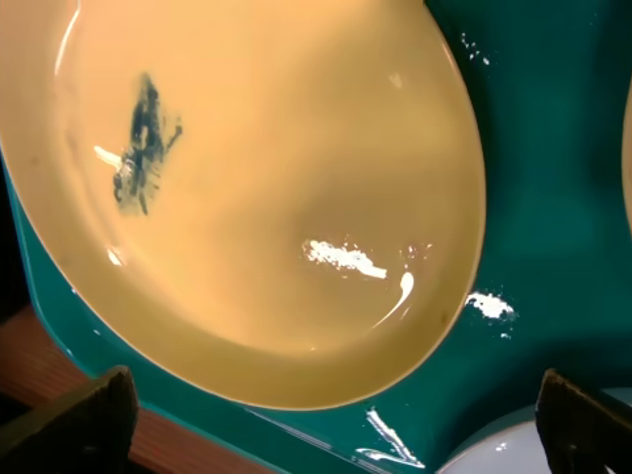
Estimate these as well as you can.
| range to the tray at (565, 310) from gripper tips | 0.09 metres |
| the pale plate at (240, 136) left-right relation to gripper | left |
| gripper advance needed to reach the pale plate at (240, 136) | 0.08 metres |
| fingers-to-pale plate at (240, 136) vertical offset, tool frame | 0.04 metres up |
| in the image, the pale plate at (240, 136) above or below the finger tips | above |
